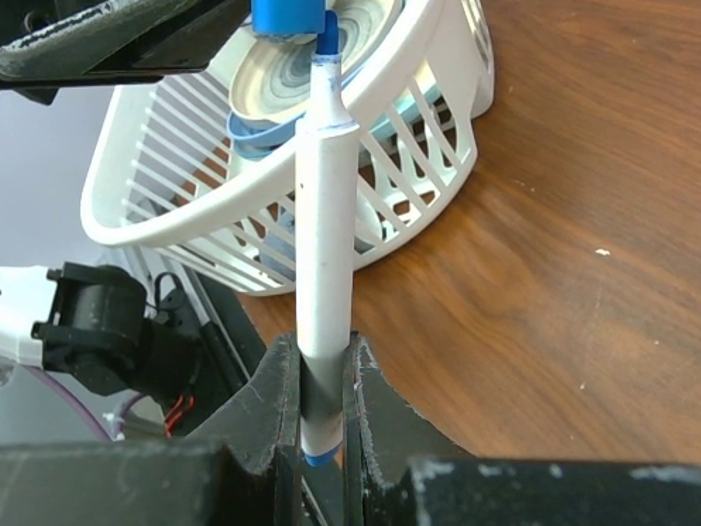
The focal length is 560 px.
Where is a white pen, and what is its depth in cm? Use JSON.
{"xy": [327, 131], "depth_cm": 10.4}
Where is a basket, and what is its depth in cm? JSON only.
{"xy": [168, 191], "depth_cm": 52.7}
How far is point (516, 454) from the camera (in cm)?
32.8
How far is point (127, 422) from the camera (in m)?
0.540
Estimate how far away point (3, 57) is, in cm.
12.0
